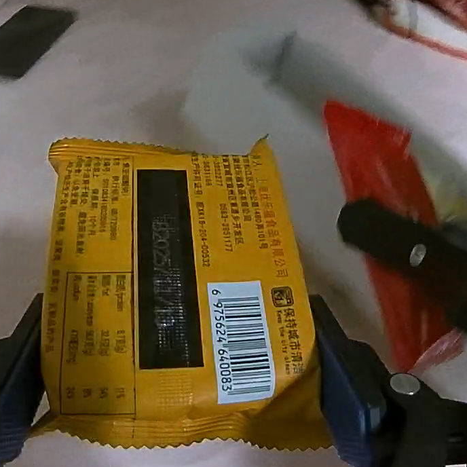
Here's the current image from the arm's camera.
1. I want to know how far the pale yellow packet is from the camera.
3.7 in.
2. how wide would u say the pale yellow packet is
2.5 in.
